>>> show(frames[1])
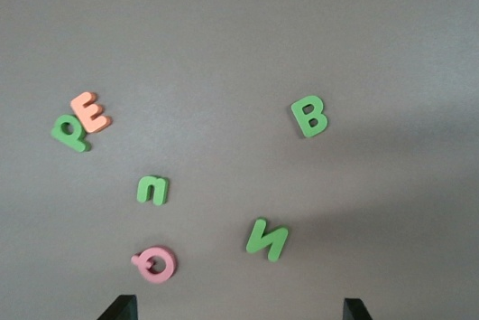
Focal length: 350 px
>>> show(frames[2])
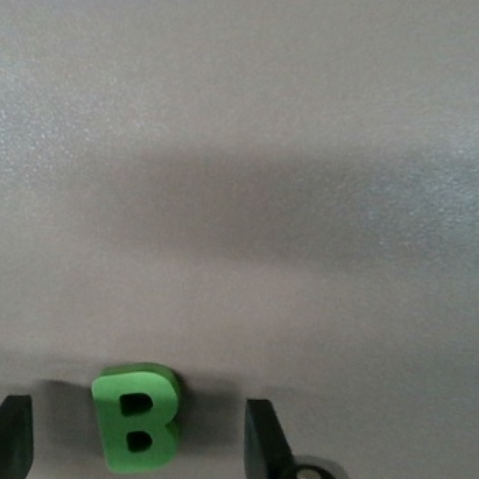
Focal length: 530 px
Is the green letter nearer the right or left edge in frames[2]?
left

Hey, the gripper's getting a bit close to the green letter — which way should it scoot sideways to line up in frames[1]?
right

